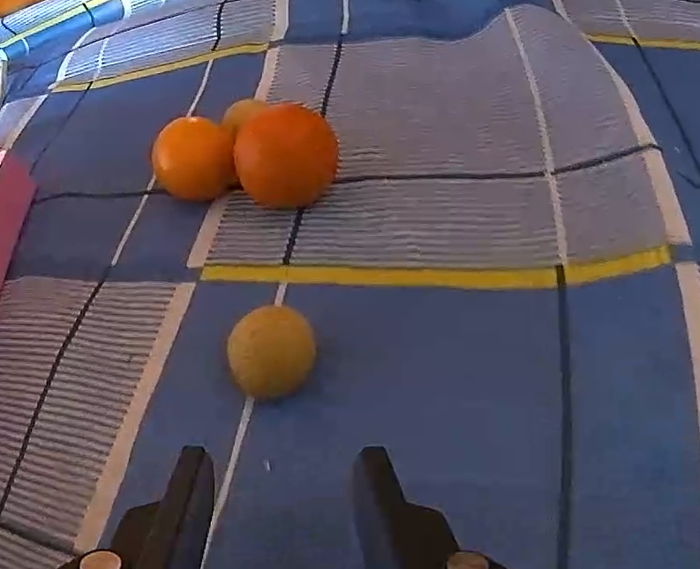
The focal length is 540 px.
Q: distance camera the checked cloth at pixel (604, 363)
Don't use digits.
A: Six inches.
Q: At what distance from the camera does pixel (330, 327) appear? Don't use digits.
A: Seven inches.
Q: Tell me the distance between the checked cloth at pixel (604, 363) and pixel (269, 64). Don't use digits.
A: Nine inches.
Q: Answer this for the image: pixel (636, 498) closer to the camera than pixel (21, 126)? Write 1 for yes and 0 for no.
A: 1
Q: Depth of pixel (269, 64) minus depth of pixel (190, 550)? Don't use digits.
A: Seven inches.
